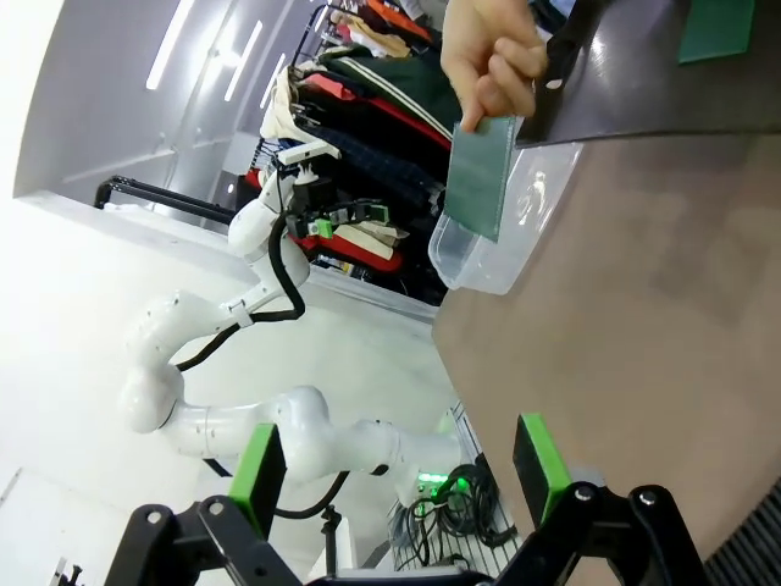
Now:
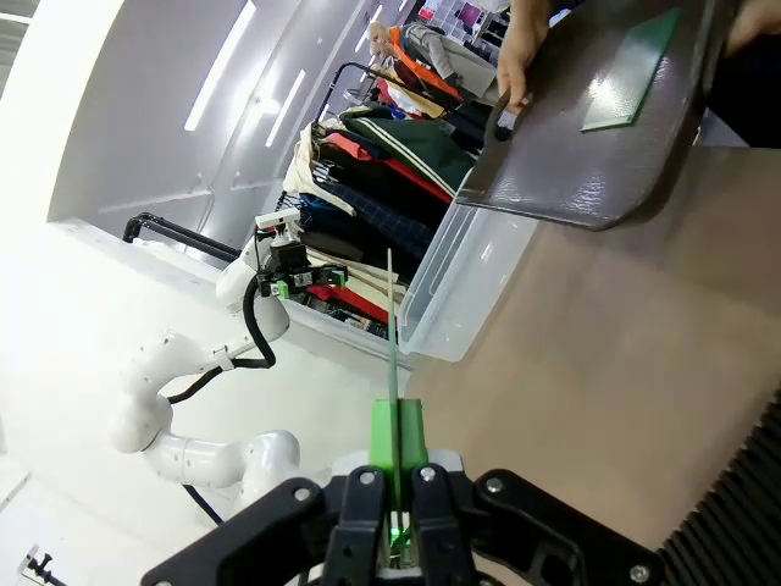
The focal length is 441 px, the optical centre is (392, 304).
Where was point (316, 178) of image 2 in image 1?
[297, 122]
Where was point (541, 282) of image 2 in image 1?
[599, 207]
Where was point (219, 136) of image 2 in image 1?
[179, 93]
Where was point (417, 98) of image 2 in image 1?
[382, 40]
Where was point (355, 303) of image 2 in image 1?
[344, 249]
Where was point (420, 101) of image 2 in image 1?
[384, 44]
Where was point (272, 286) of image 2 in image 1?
[311, 225]
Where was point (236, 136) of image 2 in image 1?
[196, 92]
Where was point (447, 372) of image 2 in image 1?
[489, 306]
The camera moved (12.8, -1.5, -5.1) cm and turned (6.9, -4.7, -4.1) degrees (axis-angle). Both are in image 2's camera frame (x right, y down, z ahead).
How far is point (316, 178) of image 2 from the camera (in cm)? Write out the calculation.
Same point in image 1: (297, 122)
Lens distortion: too large to triangulate
Depth by eye ≈ 180.1 cm
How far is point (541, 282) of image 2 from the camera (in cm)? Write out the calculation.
Same point in image 1: (599, 207)
Lens distortion: too large to triangulate
Depth by eye ≈ 58.0 cm
